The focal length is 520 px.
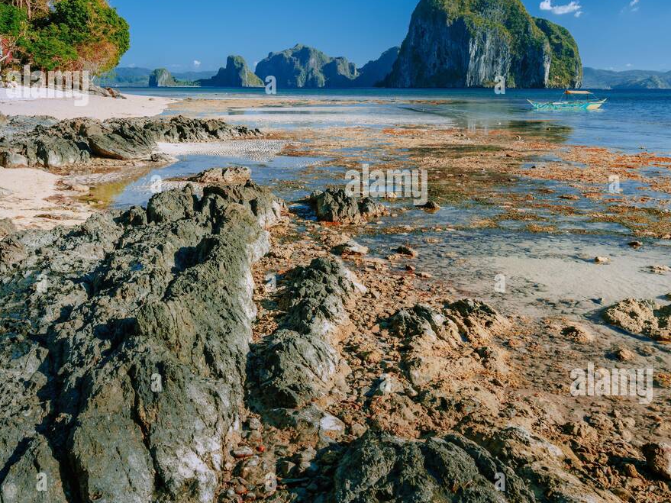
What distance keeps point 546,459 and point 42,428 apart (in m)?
4.09

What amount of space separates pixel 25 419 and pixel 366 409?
289 centimetres

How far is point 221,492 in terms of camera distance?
167 inches

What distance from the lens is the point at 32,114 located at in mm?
33955

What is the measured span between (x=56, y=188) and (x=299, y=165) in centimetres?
903

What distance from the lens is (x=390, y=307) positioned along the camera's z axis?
7.72m

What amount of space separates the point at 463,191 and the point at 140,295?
39.4 ft

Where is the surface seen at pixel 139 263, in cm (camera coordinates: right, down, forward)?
(-259, 14, 723)

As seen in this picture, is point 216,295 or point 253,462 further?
point 216,295

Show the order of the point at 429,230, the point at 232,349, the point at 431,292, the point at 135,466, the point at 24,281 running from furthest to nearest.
the point at 429,230
the point at 431,292
the point at 24,281
the point at 232,349
the point at 135,466

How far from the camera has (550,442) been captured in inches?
191

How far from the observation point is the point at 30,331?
223 inches

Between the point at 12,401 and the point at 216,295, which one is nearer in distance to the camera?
the point at 12,401

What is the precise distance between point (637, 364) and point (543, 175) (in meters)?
13.9

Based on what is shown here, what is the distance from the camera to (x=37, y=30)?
192ft

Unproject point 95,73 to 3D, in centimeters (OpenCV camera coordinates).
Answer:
(-3550, -2665, 7965)

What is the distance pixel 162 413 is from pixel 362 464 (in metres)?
1.67

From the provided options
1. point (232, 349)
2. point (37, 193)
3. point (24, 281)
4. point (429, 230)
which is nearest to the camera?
point (232, 349)

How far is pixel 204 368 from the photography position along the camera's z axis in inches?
214

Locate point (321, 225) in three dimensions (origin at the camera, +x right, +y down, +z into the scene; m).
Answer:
(-0.30, -0.65, 12.61)

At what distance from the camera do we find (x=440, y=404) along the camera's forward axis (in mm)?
5370

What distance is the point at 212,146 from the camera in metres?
26.7

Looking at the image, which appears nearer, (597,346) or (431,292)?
(597,346)
